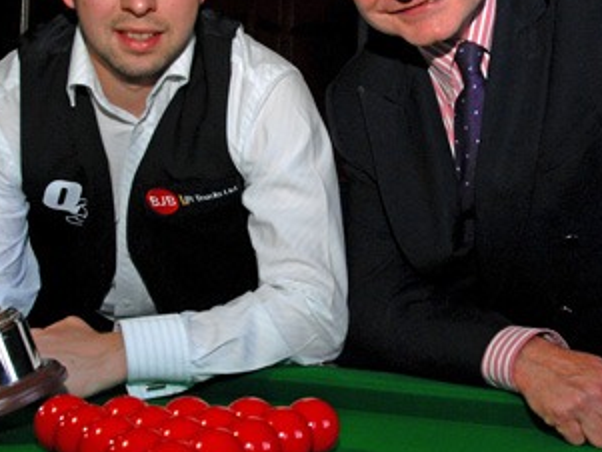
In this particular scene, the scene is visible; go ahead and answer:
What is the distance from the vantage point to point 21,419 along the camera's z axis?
1364 millimetres

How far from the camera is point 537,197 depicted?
1613mm

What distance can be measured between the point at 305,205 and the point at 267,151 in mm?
134

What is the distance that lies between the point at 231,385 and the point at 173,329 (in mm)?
127

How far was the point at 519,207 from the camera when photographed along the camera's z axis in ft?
5.30

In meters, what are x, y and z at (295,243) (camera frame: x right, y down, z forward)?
(-0.01, 0.03, 1.77)

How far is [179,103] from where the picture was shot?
1.93 metres

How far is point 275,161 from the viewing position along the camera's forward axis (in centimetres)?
182

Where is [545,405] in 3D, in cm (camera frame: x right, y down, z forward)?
(29, 22, 120)

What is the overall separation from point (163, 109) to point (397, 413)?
2.90ft

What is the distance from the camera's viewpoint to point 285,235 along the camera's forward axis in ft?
5.84

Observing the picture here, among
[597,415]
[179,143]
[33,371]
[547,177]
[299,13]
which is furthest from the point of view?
[299,13]

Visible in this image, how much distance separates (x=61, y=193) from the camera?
1947mm

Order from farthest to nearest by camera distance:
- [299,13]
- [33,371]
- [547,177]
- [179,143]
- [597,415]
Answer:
[299,13]
[179,143]
[547,177]
[33,371]
[597,415]

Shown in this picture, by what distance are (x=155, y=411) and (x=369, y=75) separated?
85 cm

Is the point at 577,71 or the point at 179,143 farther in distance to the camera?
the point at 179,143

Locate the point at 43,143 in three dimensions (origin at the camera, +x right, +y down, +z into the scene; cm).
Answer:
(-50, -16, 192)

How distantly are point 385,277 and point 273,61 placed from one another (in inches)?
20.9

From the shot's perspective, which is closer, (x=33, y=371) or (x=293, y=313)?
(x=33, y=371)

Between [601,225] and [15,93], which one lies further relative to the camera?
[15,93]

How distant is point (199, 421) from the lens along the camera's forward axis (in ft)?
3.70

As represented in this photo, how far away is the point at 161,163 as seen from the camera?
191 cm

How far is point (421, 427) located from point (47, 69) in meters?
1.14
